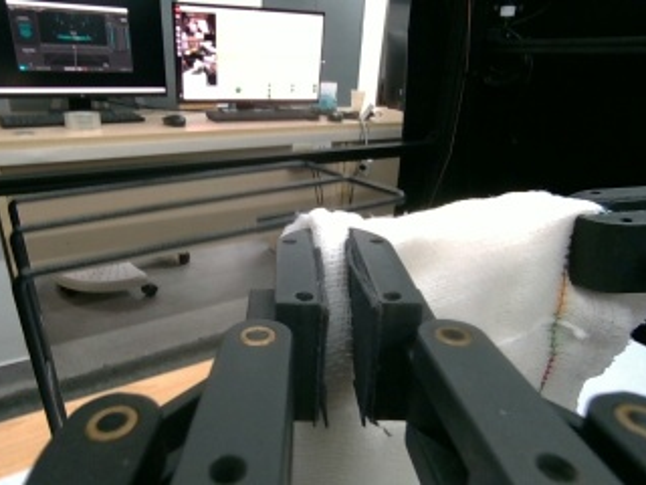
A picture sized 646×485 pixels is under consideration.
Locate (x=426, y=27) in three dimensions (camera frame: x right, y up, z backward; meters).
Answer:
(0.316, 0.660, -1.366)

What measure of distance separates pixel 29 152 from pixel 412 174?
3.957ft

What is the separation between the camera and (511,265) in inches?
4.55

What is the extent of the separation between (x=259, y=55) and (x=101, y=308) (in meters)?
1.173

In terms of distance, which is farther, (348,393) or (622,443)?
(348,393)

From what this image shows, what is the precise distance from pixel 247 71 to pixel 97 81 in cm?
55.3

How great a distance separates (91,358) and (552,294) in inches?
60.62

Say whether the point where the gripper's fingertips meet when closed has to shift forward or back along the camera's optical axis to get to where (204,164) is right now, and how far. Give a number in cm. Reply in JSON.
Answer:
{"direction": "forward", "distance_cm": 95.1}

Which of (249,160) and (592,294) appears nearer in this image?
(592,294)

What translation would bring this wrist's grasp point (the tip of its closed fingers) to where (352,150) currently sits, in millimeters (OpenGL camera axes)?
(84, 280, -1204)

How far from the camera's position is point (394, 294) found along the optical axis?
0.256 ft

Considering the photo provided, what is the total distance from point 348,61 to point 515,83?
322.8 cm

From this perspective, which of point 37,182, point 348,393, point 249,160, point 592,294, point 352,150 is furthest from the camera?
point 352,150

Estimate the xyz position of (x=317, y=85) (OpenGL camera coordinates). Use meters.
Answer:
(-0.024, 0.669, -1.869)

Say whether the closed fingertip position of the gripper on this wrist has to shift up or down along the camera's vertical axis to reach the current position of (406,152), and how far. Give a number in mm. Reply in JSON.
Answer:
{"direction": "up", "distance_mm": 303}

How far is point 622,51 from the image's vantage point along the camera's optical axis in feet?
3.804

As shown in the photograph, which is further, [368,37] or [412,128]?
[368,37]

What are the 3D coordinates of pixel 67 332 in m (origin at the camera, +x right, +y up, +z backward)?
(-0.916, -0.323, -1.487)

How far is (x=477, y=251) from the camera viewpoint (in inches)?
4.39

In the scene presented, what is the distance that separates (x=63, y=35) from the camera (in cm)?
135.9

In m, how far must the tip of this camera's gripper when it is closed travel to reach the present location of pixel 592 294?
0.077

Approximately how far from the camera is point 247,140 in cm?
143.4

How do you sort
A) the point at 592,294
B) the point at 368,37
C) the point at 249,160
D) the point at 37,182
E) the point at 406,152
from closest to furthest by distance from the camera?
the point at 592,294 < the point at 37,182 < the point at 249,160 < the point at 406,152 < the point at 368,37

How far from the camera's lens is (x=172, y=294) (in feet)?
5.925

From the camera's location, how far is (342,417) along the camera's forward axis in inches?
3.70

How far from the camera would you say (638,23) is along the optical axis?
1.190 metres

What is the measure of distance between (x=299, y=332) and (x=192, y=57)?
1.721m
